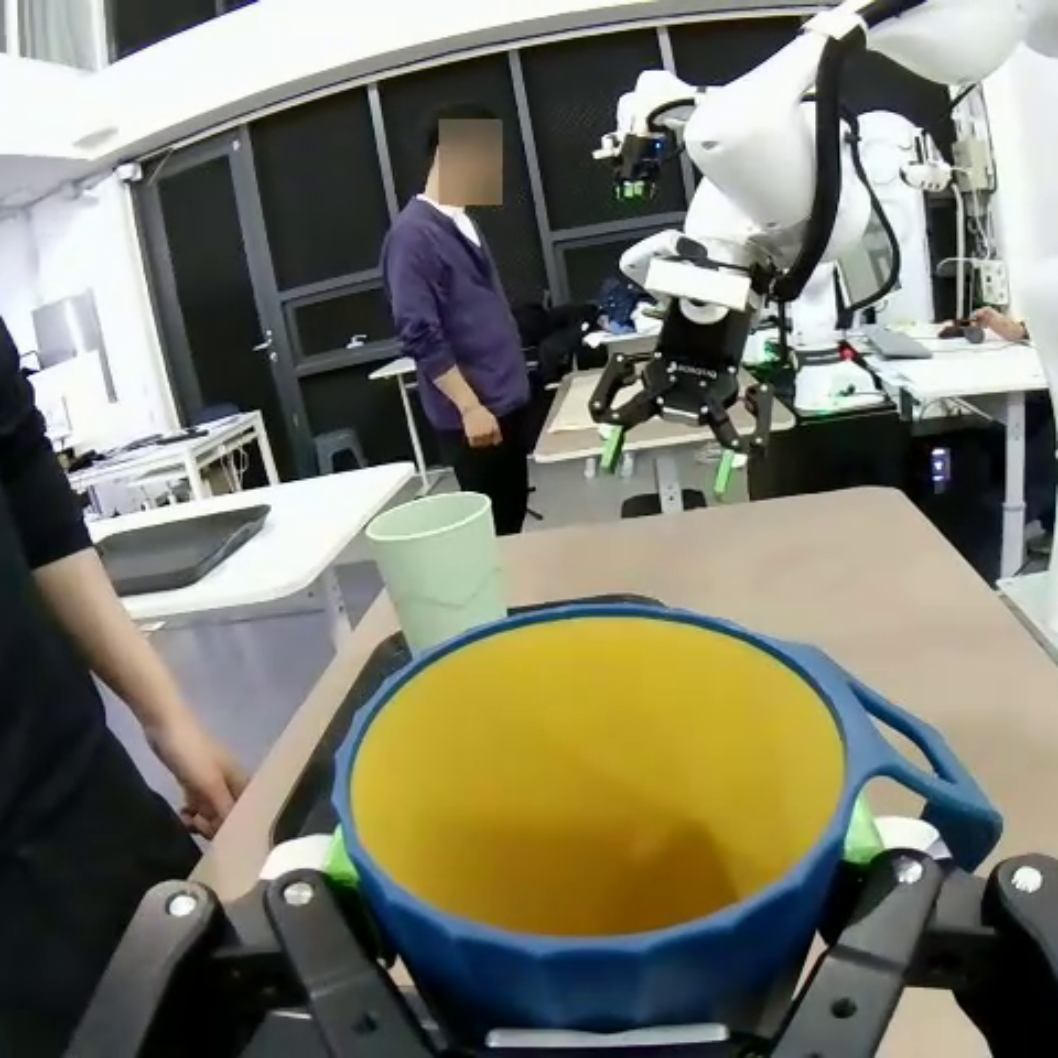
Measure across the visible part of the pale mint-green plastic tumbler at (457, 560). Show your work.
True span: about 8.0 cm
Edge pixels: (386, 588), (497, 545)
Apparent span = sqrt((497 - 386)^2 + (588 - 545)^2) = 119 px
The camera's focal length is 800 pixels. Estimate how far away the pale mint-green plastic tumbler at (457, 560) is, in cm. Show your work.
Depth = focal length * true span / apparent span = 800 * 8.0 / 119 = 53.8 cm
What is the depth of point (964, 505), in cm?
270.6
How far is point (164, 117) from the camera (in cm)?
384.2
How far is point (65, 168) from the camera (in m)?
3.771
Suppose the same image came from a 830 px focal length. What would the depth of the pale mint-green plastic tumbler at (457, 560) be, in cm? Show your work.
Depth = focal length * true span / apparent span = 830 * 8.0 / 119 = 55.8 cm
